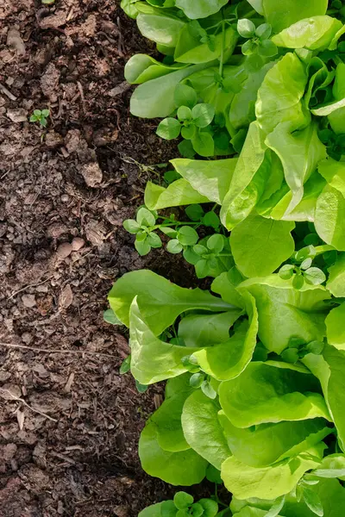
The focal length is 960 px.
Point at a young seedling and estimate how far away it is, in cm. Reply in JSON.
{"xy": [256, 41], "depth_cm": 68.9}
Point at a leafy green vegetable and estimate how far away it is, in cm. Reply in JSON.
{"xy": [159, 299], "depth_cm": 75.5}
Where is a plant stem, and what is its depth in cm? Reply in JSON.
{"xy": [222, 49], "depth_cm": 73.5}
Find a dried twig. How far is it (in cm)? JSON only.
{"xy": [28, 286], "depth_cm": 77.7}
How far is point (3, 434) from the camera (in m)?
0.784
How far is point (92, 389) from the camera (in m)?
0.784
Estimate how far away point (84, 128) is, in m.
0.777
